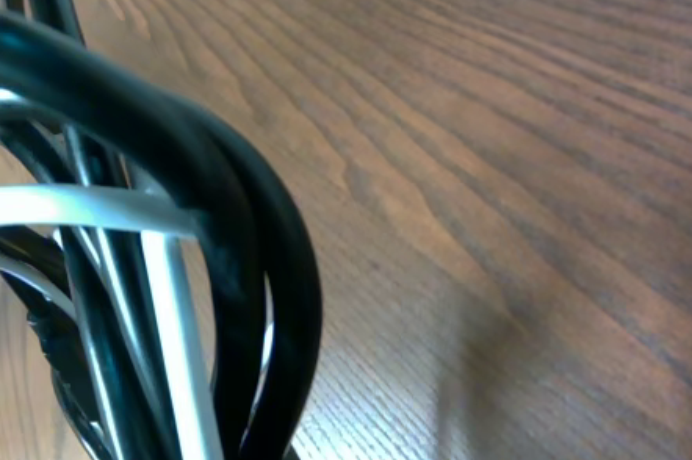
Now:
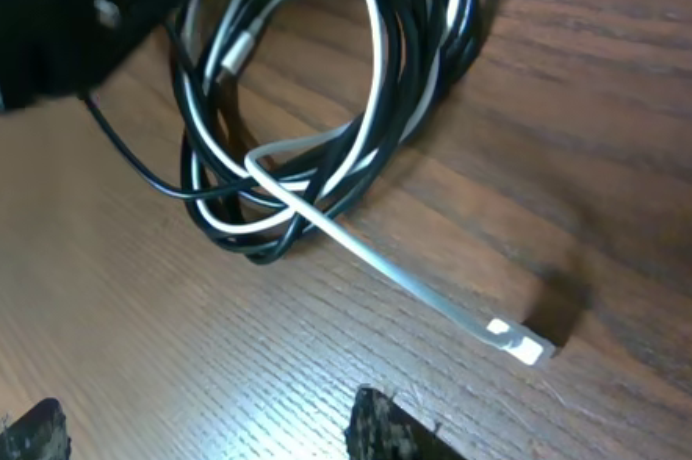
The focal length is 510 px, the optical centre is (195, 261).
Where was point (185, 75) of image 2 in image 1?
moved
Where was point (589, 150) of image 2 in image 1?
out of view
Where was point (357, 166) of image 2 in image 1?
moved
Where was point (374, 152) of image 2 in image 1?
moved
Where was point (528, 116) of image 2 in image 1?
out of view
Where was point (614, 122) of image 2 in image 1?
out of view
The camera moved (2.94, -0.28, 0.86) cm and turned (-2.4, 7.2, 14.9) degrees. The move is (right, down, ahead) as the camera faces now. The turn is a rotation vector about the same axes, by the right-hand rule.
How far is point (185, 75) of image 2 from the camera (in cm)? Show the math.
In image 1: it moved, so can't triangulate
Depth ≈ 22.4 cm
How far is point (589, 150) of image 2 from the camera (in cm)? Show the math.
In image 1: out of view, so can't triangulate
Depth ≈ 14.3 cm
